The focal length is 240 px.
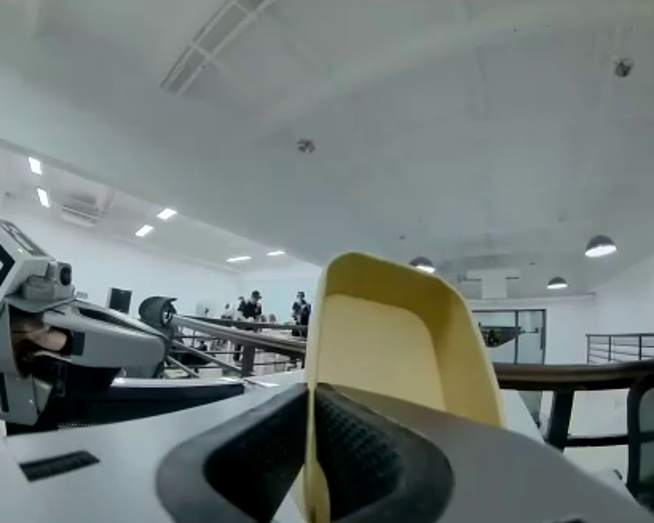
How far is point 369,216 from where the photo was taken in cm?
444.4

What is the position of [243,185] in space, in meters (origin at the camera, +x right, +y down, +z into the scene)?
(-1.022, -0.933, 2.786)

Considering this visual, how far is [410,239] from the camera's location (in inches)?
198.96

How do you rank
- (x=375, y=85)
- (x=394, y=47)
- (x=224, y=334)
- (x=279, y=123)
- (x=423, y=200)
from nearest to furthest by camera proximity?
(x=224, y=334) < (x=394, y=47) < (x=375, y=85) < (x=279, y=123) < (x=423, y=200)

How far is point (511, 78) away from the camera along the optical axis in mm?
1827

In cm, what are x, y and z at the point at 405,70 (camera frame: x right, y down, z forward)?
(81.0, -193.5, 202.5)

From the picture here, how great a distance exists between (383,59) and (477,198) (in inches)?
108.56

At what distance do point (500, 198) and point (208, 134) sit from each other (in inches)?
175.18

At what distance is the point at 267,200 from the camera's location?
3.07 m

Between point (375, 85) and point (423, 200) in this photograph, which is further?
point (423, 200)

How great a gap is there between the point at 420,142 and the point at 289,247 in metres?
2.29

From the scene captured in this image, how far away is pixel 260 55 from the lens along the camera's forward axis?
1910 millimetres

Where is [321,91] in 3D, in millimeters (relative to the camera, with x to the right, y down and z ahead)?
(-51, -1864, 2330)

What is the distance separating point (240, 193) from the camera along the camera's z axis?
2761mm

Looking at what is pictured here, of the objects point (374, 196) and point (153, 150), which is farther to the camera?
point (374, 196)

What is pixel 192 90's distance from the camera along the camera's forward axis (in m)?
2.16

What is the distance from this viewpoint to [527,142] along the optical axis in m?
2.48

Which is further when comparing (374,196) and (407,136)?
(374,196)

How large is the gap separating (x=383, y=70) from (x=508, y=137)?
6.044ft

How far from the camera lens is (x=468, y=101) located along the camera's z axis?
2212 mm

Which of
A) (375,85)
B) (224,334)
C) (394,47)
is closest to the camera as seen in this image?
(224,334)

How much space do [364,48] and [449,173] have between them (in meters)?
2.15

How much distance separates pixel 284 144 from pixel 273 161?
28.0cm
